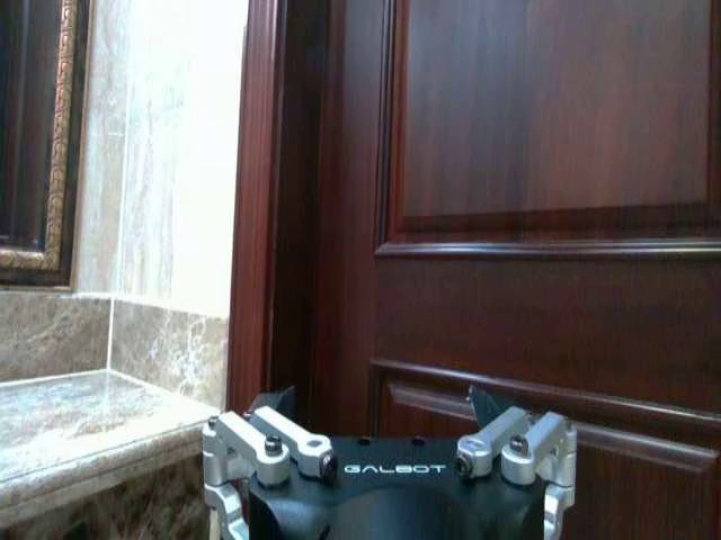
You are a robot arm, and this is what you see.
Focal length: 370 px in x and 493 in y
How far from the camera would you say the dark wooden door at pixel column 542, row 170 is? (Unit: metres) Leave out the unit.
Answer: 0.475
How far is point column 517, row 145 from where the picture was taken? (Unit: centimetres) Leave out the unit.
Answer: 49.2
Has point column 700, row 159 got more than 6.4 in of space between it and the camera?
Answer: Yes
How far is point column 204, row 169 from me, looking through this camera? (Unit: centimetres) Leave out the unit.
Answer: 67.2
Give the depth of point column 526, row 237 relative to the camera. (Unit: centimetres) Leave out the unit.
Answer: 48.0
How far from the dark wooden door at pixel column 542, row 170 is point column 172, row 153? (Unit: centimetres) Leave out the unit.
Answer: 66.7
